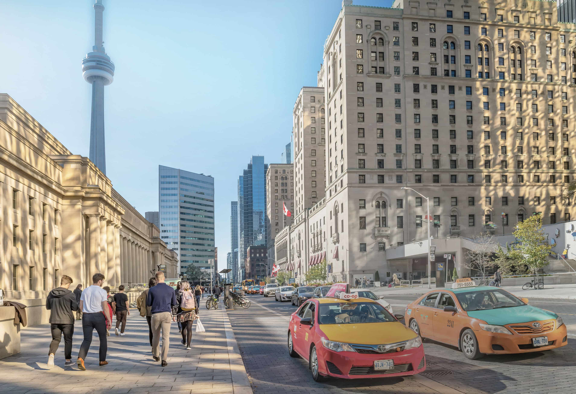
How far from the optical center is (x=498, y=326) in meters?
10.0

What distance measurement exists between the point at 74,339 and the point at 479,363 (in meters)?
13.3

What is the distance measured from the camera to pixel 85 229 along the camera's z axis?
40.2 m

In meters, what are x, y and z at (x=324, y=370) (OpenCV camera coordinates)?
(0.63, 3.01, 8.56)

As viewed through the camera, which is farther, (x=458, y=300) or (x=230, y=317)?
(x=230, y=317)

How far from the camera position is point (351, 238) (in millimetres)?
79500

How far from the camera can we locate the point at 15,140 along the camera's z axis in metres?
27.7

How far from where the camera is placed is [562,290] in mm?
37969

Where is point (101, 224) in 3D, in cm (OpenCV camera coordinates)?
(-1590, 236, 4206)

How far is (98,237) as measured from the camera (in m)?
40.5

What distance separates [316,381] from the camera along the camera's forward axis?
9.02 m

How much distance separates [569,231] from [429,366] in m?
61.9

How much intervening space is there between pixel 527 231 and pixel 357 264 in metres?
29.1

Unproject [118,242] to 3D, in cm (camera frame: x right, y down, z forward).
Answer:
(-1730, 461, 5044)

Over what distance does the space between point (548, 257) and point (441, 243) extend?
13040 mm

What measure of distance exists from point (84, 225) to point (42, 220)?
6.95 meters

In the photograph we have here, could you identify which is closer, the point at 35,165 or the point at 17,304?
the point at 17,304

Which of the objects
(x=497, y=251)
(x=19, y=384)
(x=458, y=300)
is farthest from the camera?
(x=497, y=251)

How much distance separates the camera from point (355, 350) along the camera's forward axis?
836cm

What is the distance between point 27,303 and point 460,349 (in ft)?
74.2

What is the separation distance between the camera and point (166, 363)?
10672 mm

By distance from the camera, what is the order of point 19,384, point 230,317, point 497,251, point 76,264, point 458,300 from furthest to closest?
point 497,251
point 76,264
point 230,317
point 458,300
point 19,384
